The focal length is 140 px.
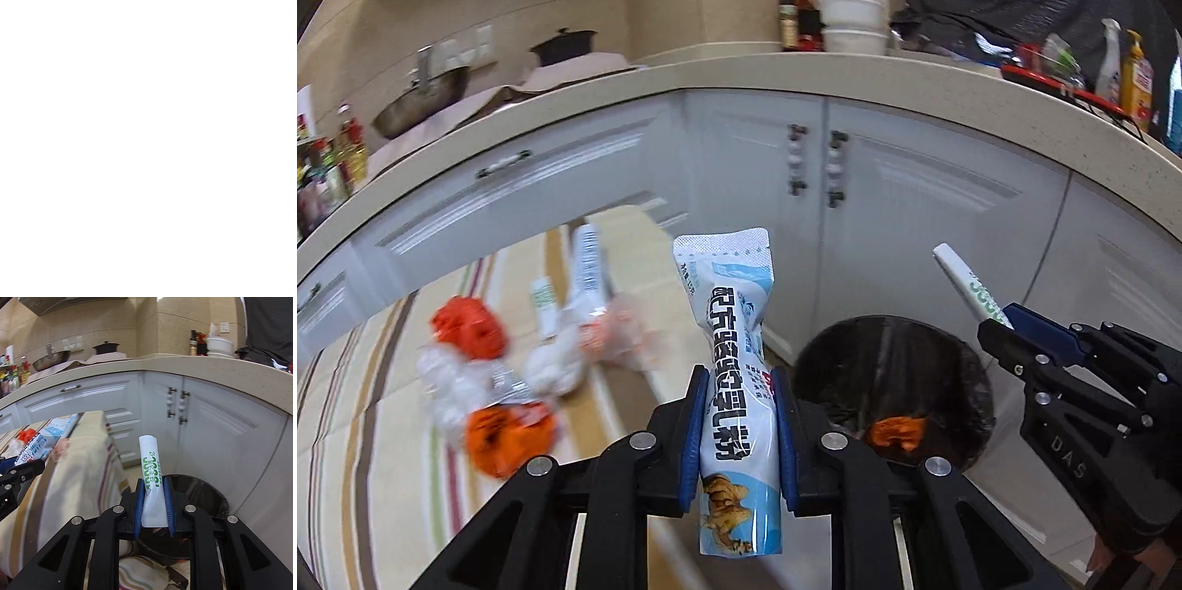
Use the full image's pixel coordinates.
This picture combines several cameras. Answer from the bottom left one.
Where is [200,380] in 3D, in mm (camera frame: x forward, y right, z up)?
(338, 147, 177)

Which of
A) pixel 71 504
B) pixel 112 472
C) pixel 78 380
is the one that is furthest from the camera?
pixel 78 380

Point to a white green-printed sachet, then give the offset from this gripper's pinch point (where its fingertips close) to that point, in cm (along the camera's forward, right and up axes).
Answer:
(152, 468), offset (-0.3, -0.3, 1.8)

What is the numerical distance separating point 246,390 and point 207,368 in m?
0.115

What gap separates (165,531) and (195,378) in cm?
46.7

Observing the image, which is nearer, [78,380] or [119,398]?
[78,380]

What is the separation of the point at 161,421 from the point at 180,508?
593mm

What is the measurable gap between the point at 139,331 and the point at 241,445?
3.998ft

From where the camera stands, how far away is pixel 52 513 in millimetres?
138

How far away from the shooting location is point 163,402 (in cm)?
58.7

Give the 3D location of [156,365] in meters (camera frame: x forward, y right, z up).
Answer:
(0.518, 0.037, 0.329)

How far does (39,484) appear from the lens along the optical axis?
0.590 feet

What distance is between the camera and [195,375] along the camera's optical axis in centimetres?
31.0

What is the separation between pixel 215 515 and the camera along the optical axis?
320 millimetres

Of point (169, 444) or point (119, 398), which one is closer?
point (169, 444)

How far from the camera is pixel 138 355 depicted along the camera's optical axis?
3.521 ft

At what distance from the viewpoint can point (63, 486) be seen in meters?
0.181

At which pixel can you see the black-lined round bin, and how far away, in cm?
(208, 495), 37.2 cm

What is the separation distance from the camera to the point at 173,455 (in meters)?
0.621
